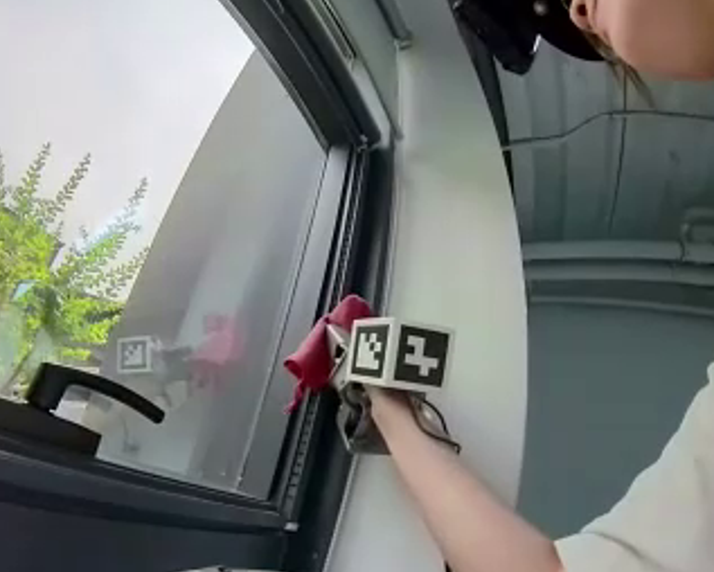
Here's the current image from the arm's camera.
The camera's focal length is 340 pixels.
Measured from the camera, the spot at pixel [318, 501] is 16 inches away.
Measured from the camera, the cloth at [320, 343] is 19 inches away.
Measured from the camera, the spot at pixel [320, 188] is 29 inches away.
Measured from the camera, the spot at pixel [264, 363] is 20 inches away.
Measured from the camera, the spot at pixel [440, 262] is 25 inches away.
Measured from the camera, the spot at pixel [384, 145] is 33 inches away.
